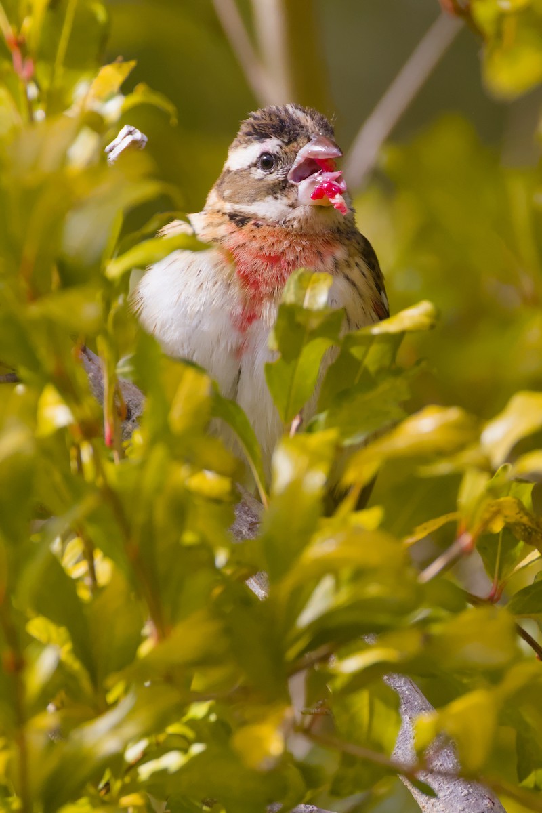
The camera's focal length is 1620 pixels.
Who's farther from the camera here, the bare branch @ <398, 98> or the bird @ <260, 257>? The bare branch.
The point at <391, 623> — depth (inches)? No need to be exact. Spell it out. Nine inches.
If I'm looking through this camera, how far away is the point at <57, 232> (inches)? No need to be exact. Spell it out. Nine inches.
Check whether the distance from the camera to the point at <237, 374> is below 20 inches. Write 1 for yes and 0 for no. 1
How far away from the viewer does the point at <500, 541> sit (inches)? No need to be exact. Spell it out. Eleven inches.
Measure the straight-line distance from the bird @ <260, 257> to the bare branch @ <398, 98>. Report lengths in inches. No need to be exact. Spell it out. Five inches.
